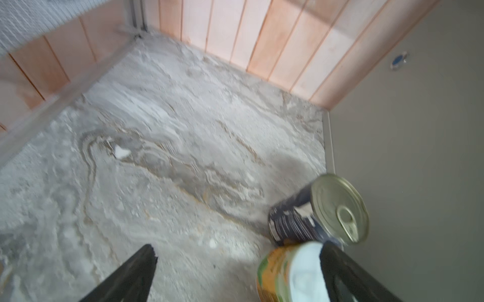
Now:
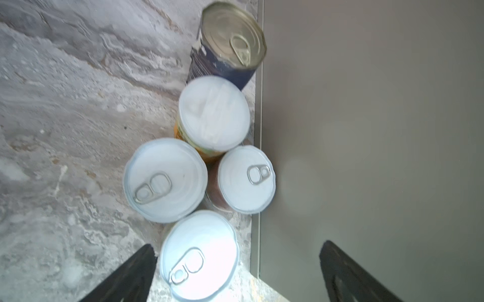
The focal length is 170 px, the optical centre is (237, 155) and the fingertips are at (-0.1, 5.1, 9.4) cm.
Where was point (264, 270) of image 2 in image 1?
out of view
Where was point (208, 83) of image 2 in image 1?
[314, 253]
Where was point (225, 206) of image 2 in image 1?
out of view
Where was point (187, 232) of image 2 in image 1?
out of view
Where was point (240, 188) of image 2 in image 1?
out of view
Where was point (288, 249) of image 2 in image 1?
out of view
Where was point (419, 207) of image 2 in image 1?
out of view
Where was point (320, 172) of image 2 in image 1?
out of view
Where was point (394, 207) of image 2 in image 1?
out of view
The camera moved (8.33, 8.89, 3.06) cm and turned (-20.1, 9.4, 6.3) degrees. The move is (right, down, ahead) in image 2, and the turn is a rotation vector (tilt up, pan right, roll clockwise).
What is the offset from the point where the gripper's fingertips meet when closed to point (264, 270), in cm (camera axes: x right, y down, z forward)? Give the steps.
In image 1: out of view, so can't triangulate
Estimated depth ≈ 21.7 cm
Right of the camera ≈ 3.6 cm
Down from the camera ≈ 13.7 cm
Offset = (right, down, depth) − fingertips = (3.6, 13.7, 21.7) − (-0.1, 5.1, 9.4) = (3.7, 8.6, 12.3) cm
Between the fingers? no
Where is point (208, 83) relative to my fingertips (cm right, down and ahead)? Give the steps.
In image 1: (314, 253)
Lens distortion: small, but non-square pixels can throw off triangulation
Estimated depth ≈ 17.5 cm
Right of the camera ≈ -3.0 cm
Down from the camera ≈ -7.0 cm
Offset = (right, down, depth) − fingertips = (-3.0, -7.0, 17.5) − (-0.1, 5.1, 9.4) = (-2.9, -12.1, 8.1) cm
Between the fingers? no
